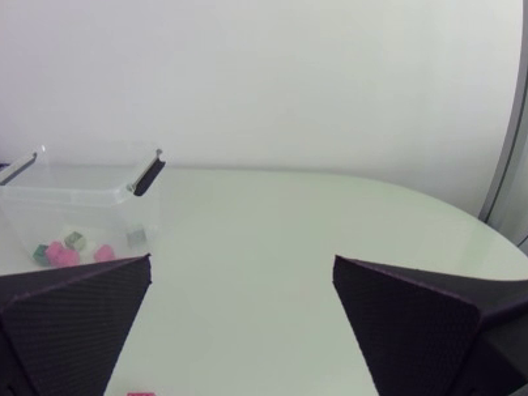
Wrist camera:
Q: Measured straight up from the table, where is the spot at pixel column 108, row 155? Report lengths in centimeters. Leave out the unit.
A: 15.3
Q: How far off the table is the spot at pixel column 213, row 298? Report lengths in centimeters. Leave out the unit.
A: 0.0
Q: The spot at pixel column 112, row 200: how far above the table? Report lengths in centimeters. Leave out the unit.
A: 16.9
